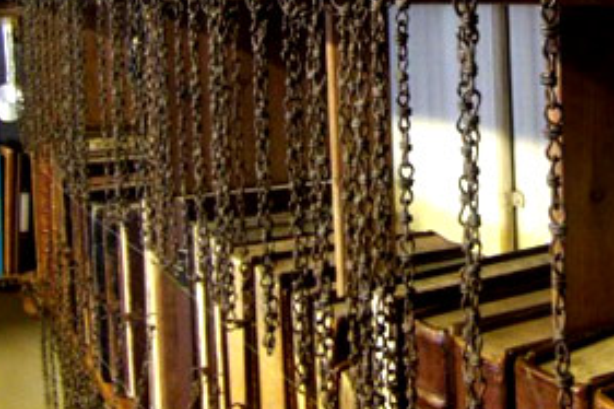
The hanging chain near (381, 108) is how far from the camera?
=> Roughly 56.6 inches from the viewpoint.
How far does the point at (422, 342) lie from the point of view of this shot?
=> The point at (422, 342) sits about 54.8 inches away.
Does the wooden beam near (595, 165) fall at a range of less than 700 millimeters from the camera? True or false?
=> False.
